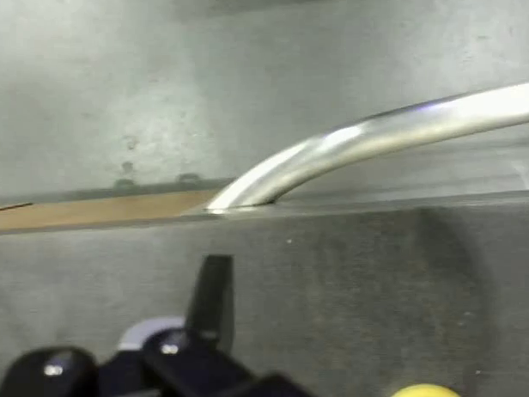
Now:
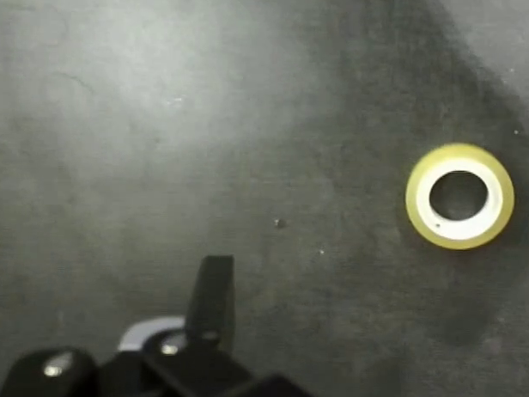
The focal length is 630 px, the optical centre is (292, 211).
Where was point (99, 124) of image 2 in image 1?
hidden
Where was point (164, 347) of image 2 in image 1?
on the gripper
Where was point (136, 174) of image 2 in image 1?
out of view
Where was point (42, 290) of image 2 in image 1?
out of view
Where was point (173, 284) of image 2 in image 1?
out of view
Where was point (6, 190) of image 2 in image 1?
out of view
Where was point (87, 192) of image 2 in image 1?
out of view
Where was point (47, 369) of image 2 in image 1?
on the gripper
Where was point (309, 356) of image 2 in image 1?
out of view
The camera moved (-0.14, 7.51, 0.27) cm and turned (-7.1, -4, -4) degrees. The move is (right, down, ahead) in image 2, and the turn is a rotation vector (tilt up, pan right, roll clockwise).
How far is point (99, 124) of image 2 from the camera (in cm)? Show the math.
Same point in image 1: hidden, so can't triangulate
Depth by eye ~ 31.7 cm
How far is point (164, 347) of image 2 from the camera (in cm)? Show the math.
Same point in image 1: it moves with the camera, so can't triangulate
Depth by eye ~ 11.1 cm
